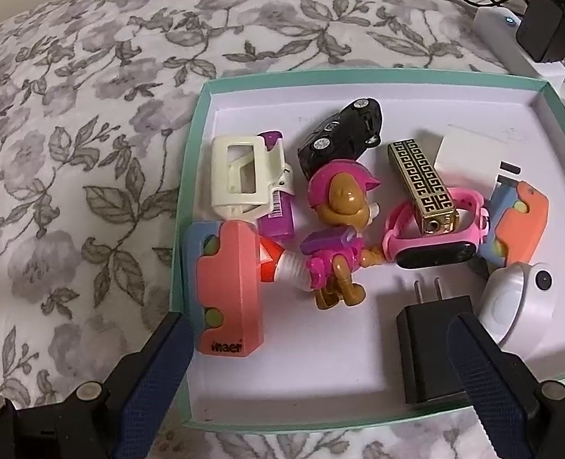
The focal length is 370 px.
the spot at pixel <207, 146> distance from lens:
250 millimeters
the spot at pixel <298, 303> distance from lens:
204 millimeters
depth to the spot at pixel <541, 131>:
243 millimeters
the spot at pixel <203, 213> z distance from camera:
220 millimeters
